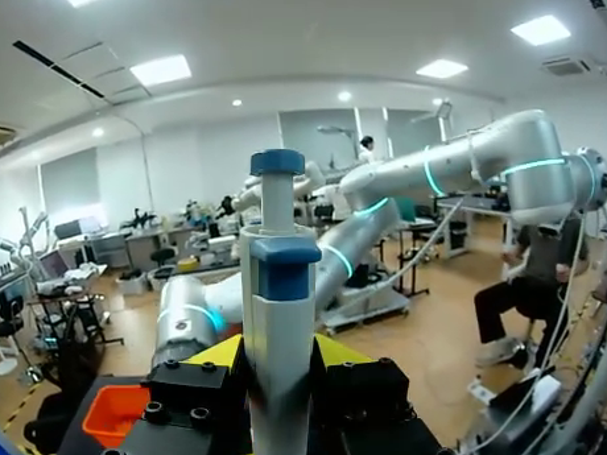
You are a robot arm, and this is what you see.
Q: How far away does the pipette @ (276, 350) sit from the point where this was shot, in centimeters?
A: ~8.8cm.
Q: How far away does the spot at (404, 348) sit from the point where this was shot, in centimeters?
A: ~176.6cm.
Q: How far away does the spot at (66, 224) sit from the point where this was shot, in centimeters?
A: ~407.3cm.
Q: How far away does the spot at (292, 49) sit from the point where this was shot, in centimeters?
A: ~260.7cm.
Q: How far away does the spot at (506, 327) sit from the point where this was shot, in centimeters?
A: ~170.8cm.
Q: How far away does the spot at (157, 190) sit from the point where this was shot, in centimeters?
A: ~465.4cm.
